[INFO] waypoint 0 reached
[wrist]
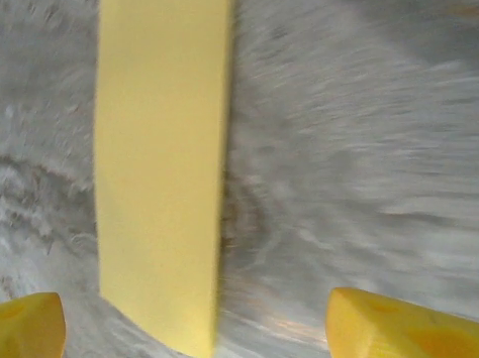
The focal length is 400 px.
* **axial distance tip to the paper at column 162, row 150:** 13.1 cm
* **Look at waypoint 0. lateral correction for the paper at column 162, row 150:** left
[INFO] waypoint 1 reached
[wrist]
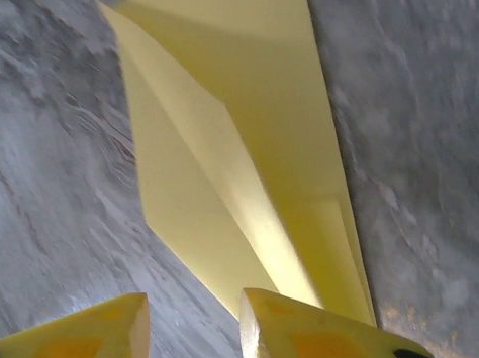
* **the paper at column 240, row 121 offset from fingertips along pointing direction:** 7.2 cm
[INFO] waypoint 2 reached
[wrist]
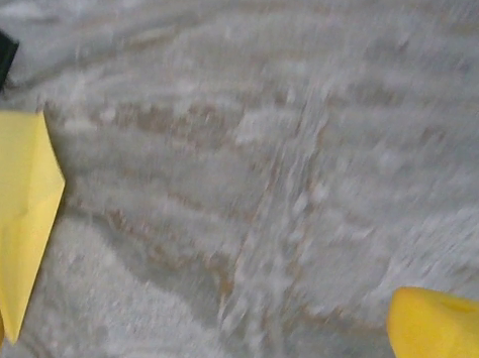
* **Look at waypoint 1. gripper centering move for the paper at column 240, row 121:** 1.8 cm to the right, 2.2 cm up
